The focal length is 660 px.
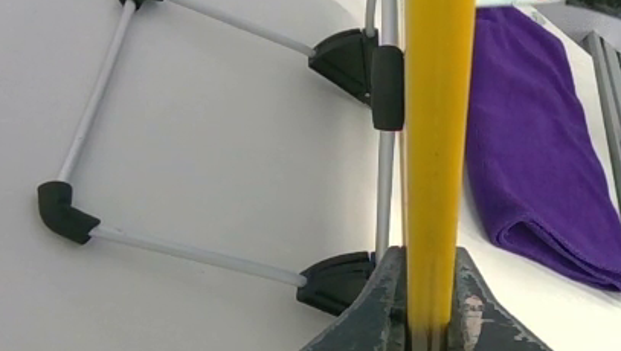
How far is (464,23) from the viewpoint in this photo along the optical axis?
6.5 centimetres

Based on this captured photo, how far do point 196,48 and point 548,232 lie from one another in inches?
8.92

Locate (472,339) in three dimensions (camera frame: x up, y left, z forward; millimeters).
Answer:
(-22, -22, 88)

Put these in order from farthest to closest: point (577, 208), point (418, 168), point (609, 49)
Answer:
point (609, 49)
point (577, 208)
point (418, 168)

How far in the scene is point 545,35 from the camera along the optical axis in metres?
0.583

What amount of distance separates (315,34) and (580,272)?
0.229 metres

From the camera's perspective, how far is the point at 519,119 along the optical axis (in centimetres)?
46.2

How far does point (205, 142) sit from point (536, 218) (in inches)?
7.71

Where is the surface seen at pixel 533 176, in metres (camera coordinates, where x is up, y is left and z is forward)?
(0.000, -0.149, 0.424)

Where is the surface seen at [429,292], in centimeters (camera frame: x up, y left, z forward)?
(-1.7, -1.7, 9.2)

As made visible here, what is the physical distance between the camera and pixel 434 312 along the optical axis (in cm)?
9.4

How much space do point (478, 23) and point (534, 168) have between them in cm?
14.0

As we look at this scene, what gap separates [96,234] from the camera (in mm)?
255

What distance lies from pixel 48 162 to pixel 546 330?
0.267 meters

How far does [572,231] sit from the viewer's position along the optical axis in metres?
0.408

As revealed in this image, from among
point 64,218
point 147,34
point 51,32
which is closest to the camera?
point 64,218

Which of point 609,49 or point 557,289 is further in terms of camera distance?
point 609,49

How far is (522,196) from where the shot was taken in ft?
1.297

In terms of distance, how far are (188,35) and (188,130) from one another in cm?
6.4

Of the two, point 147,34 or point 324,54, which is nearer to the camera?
point 147,34

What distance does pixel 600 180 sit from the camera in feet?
1.584

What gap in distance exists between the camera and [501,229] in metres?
0.377

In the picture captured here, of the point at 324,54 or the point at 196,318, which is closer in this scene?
the point at 196,318
